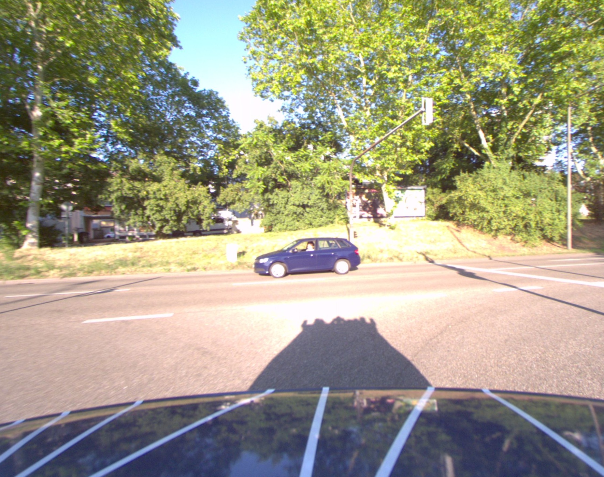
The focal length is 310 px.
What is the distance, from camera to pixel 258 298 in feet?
27.7

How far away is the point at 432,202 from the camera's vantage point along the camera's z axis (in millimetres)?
27657

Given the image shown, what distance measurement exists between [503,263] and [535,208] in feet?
25.9

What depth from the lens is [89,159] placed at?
75.2ft

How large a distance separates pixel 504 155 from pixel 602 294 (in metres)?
18.4

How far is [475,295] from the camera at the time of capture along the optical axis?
7.68 meters

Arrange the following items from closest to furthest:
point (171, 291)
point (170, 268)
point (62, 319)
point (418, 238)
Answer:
1. point (62, 319)
2. point (171, 291)
3. point (170, 268)
4. point (418, 238)

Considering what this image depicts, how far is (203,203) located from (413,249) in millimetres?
15775

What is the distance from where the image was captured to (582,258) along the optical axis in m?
15.8

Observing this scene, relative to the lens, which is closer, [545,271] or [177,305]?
[177,305]

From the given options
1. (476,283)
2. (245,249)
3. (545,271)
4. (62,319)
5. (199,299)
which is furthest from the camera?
(245,249)

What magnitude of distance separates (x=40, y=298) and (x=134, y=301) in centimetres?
320

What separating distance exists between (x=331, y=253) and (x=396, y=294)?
3951 mm

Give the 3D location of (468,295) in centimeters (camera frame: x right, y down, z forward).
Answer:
(435, 148, 779)

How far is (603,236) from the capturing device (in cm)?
2246

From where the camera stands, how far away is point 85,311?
7.63m

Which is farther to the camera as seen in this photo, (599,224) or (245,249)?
(599,224)

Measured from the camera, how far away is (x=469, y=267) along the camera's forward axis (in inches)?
534

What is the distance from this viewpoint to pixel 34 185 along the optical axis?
20499 mm

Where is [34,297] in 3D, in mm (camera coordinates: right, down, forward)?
(-7744, 1712, 9794)

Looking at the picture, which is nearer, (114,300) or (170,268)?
(114,300)

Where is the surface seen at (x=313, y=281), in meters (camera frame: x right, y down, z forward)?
(0.46, 1.53, 11.17)

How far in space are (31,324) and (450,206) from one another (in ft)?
83.3
